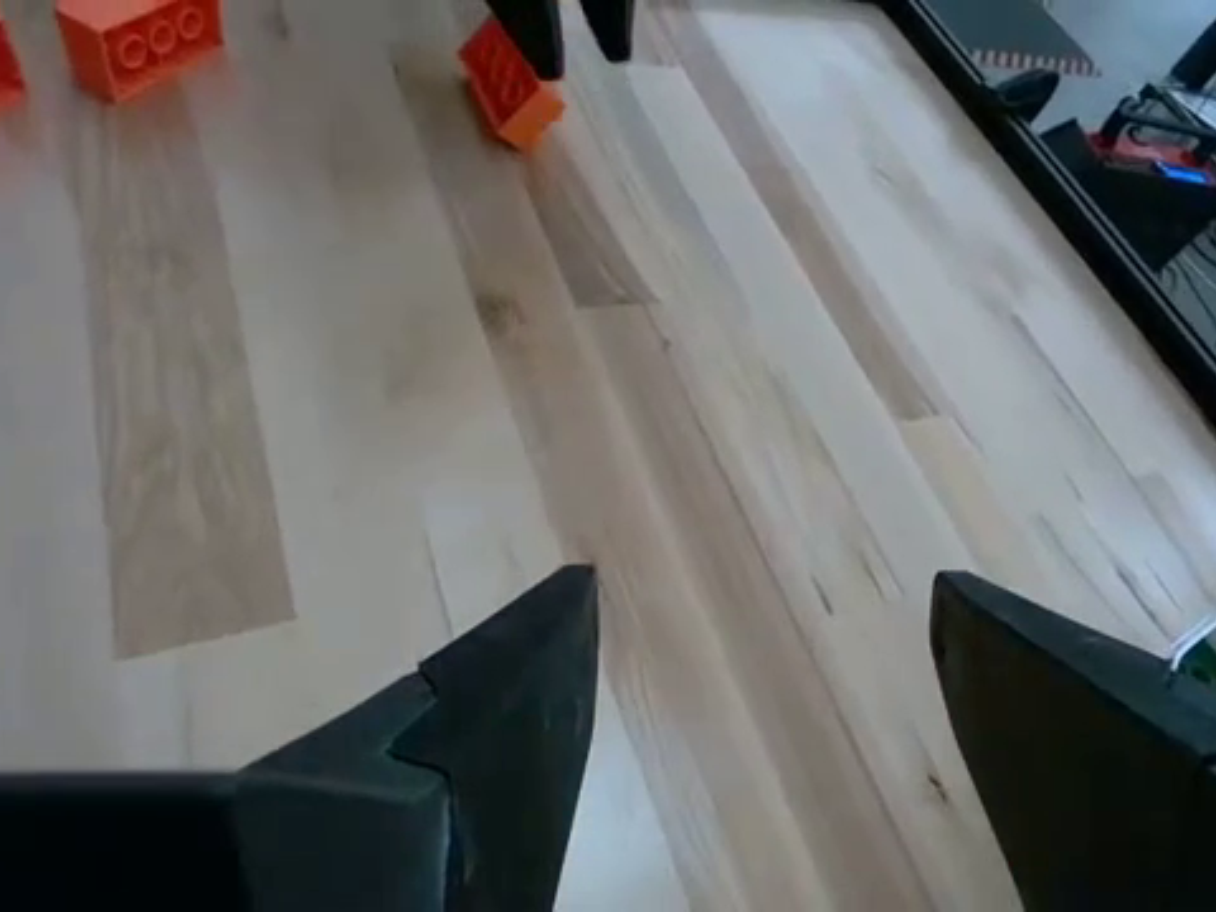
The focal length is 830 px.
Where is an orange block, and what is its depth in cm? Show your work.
Location: (135, 39)
Opposite edges: (67, 50), (211, 50)
Apparent size = 211 - 67 = 144 px
Real size ~ 5.7 cm
Depth = focal length * real size / apparent size = 830 * 5.7 / 144 = 32.9 cm
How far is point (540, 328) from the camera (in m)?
0.35
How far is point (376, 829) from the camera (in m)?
0.05
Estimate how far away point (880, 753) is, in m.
0.29
